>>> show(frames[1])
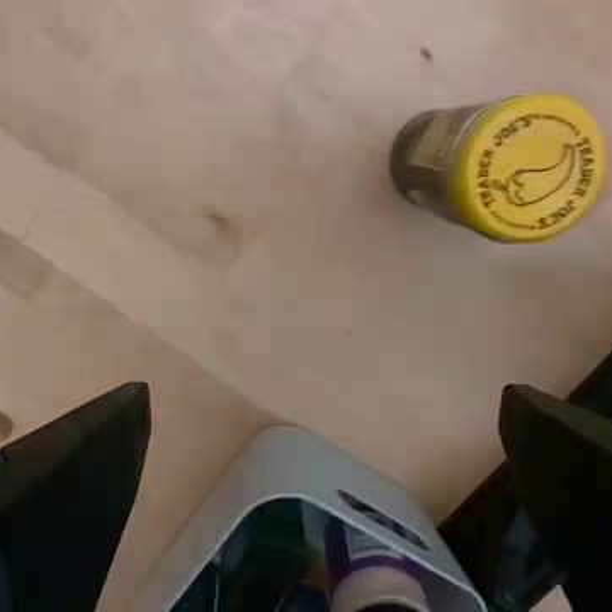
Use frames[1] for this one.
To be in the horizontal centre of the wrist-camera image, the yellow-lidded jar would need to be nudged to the left.
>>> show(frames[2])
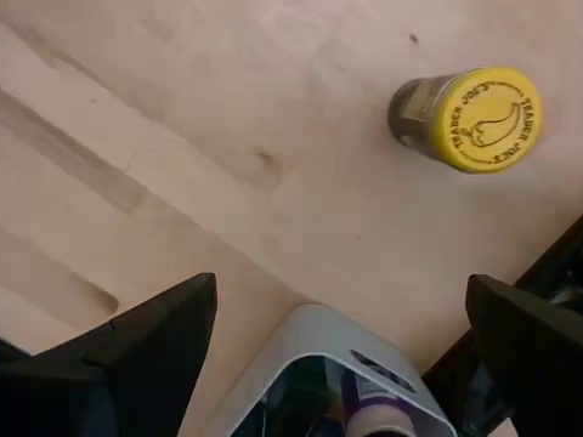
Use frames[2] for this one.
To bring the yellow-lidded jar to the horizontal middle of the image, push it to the left.
